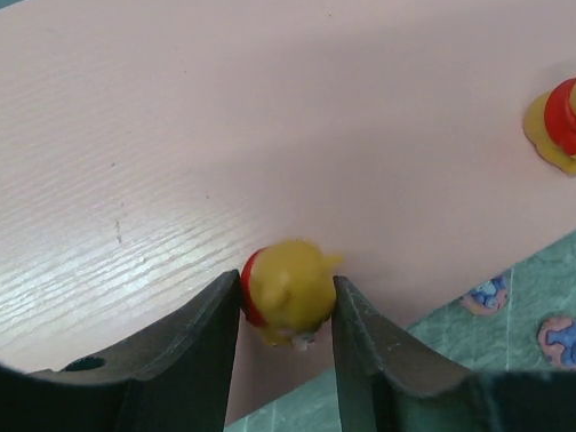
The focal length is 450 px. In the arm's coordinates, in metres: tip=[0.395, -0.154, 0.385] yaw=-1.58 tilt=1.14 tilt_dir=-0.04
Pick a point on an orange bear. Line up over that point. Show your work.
Orange bear: pixel (285, 296)
Going straight down, the gripper lands at: (285, 282)
Error right in the image ≈ -0.001 m
Error up in the image ≈ -0.007 m
Image right, in the arm's axes = (cos(yaw), sin(yaw)) = (cos(-1.58), sin(-1.58)) = (-0.009, -1.000)
Image up, in the arm's axes = (-sin(yaw), cos(yaw)) = (1.000, -0.009)
Move = error right × image right + error up × image up = -0.001 × (-0.009, -1.000) + (-0.007) × (1.000, -0.009) = (-0.007, 0.001) m
Target = tip + move = (0.395, -0.154) + (-0.007, 0.001) = (0.388, -0.153) m
Distance to move = √((-0.007)² + 0.001²) = 0.007 m
Lined up before moving (within 0.02 m)? 0.007 < 0.02, so yes
